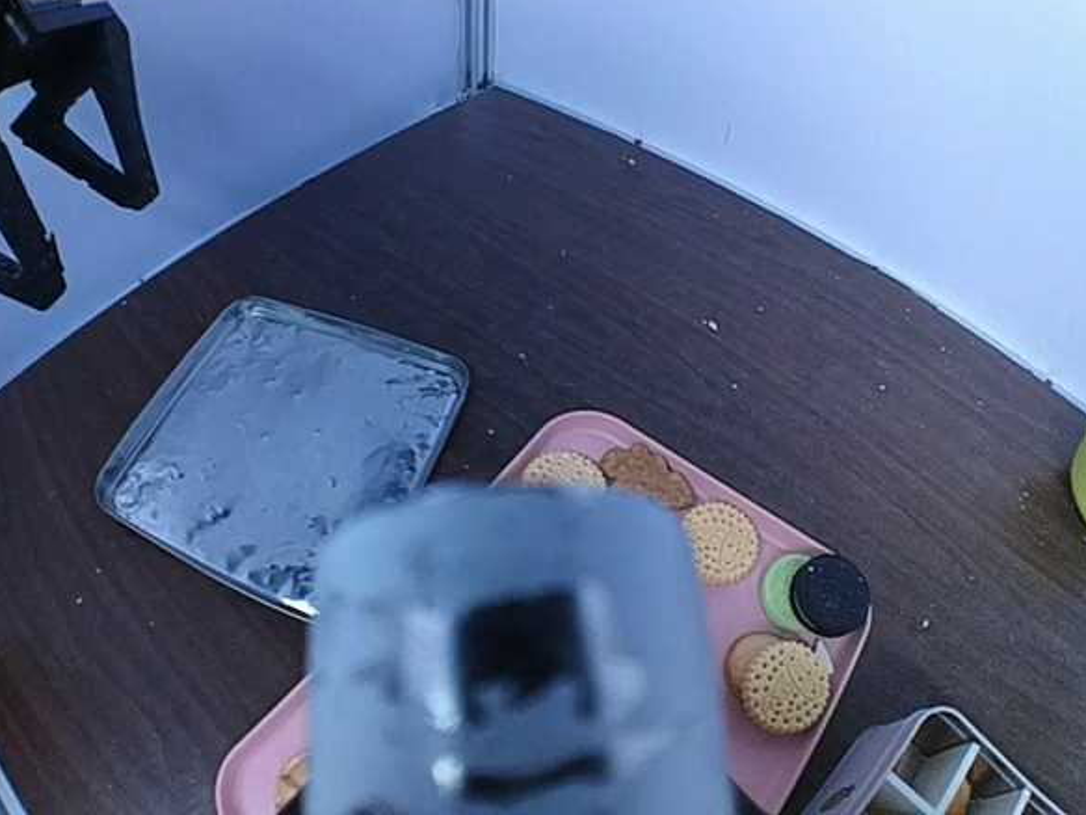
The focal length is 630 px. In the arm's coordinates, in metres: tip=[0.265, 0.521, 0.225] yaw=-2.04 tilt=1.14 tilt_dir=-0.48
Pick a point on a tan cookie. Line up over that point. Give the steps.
Tan cookie: pixel (636, 469)
Going straight down, the gripper lands at: (504, 782)
Error right in the image ~ 0.074 m
Error up in the image ~ 0.164 m
Image right, in the arm's axes = (cos(yaw), sin(yaw)) = (cos(-2.04), sin(-2.04)) = (-0.452, -0.892)
Image up, in the arm's axes = (-sin(yaw), cos(yaw)) = (0.892, -0.452)
Move = error right * image right + error up * image up = 0.074 * (-0.452, -0.892) + 0.164 * (0.892, -0.452) = (0.113, -0.140) m
Goal = tip + move = (0.265, 0.521) + (0.113, -0.140) = (0.378, 0.381) m
Distance to move = sqrt(0.113**2 + (-0.140)**2) = 0.180 m
Already lined up (within 0.02 m)? 0.180 >= 0.02, so no
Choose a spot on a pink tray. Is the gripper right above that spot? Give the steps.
Pink tray: pixel (768, 763)
Going straight down, the gripper lands at: (504, 782)
Error right in the image ~ 0.129 m
Error up in the image ~ -0.002 m
Image right, in the arm's axes = (cos(yaw), sin(yaw)) = (cos(-2.04), sin(-2.04)) = (-0.452, -0.892)
Image up, in the arm's axes = (-sin(yaw), cos(yaw)) = (0.892, -0.452)
Move = error right * image right + error up * image up = 0.129 * (-0.452, -0.892) + (-0.002) * (0.892, -0.452) = (-0.060, -0.114) m
Goal = tip + move = (0.265, 0.521) + (-0.060, -0.114) = (0.205, 0.407) m
Distance to move = sqrt((-0.060)**2 + (-0.114)**2) = 0.129 m
Lined up (within 0.02 m)? 0.129 >= 0.02, so no
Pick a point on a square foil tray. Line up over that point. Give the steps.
Square foil tray: pixel (298, 419)
Going straight down, the gripper lands at: (504, 782)
Error right in the image ~ -0.125 m
Error up in the image ~ 0.201 m
Image right, in the arm's axes = (cos(yaw), sin(yaw)) = (cos(-2.04), sin(-2.04)) = (-0.452, -0.892)
Image up, in the arm's axes = (-sin(yaw), cos(yaw)) = (0.892, -0.452)
Move = error right * image right + error up * image up = -0.125 * (-0.452, -0.892) + 0.201 * (0.892, -0.452) = (0.236, 0.021) m
Goal = tip + move = (0.265, 0.521) + (0.236, 0.021) = (0.501, 0.542) m
Distance to move = sqrt(0.236**2 + 0.021**2) = 0.237 m
Already lined up (within 0.02 m)? 0.237 >= 0.02, so no
